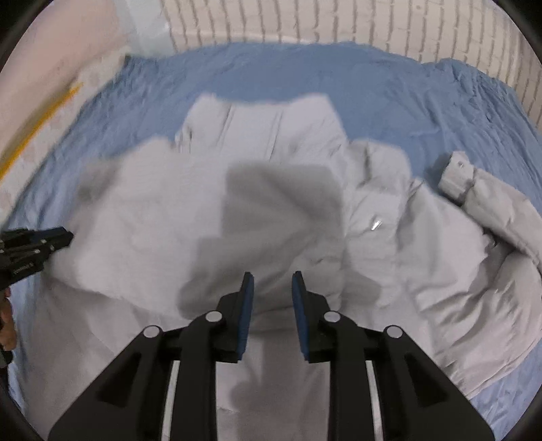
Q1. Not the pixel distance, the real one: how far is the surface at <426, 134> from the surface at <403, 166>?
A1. 23.1 cm

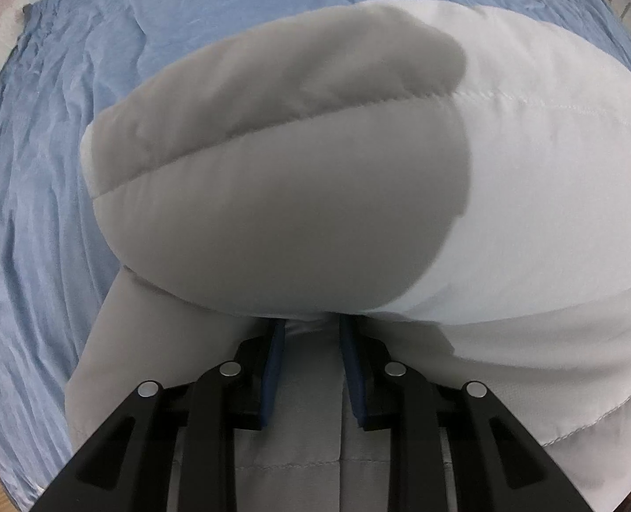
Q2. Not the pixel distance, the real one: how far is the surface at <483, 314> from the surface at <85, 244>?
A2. 28.1 cm

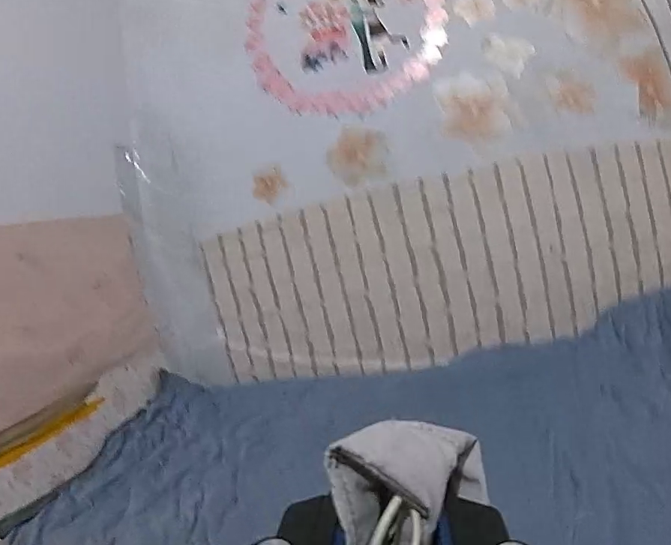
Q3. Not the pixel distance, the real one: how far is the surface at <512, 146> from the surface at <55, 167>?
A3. 164.0 cm

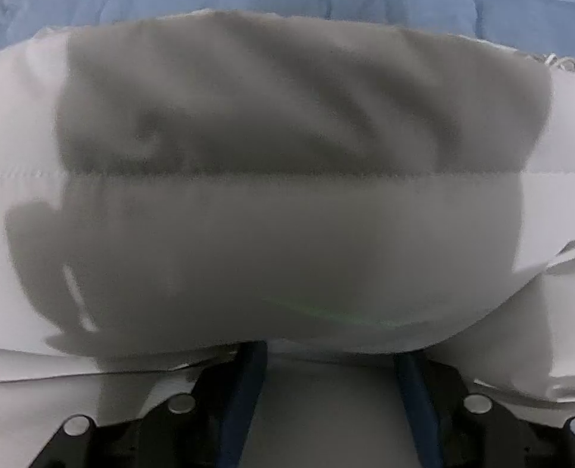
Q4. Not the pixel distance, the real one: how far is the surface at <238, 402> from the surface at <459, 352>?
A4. 6.4 cm

